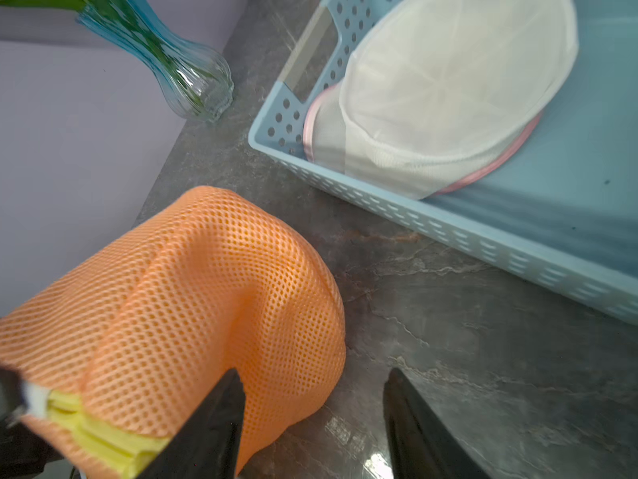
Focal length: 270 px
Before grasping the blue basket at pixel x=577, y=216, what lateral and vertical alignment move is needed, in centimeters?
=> Right 16.9 centimeters and up 2.0 centimeters
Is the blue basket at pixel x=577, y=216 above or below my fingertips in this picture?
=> Above
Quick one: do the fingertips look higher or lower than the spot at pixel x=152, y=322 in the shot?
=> Lower
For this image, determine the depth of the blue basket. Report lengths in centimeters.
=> Around 17.0 centimeters
